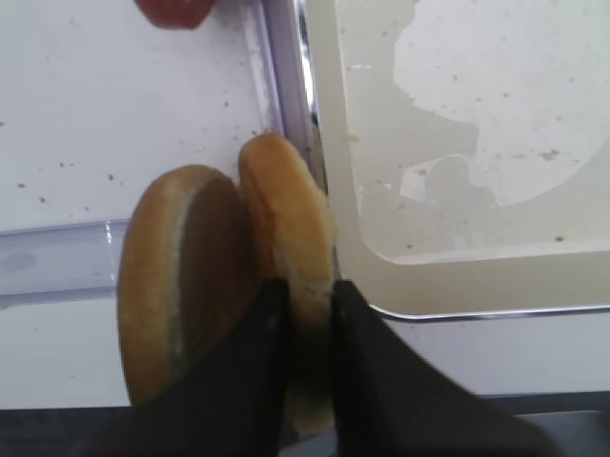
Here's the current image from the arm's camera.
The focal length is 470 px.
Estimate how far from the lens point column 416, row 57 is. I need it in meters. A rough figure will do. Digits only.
0.16

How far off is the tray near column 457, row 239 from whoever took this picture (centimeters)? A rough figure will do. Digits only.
18

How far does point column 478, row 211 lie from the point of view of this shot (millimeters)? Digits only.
178

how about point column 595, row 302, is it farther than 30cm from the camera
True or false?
False.

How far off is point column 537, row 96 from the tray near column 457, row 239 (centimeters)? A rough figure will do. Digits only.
6

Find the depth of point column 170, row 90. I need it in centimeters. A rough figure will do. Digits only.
17

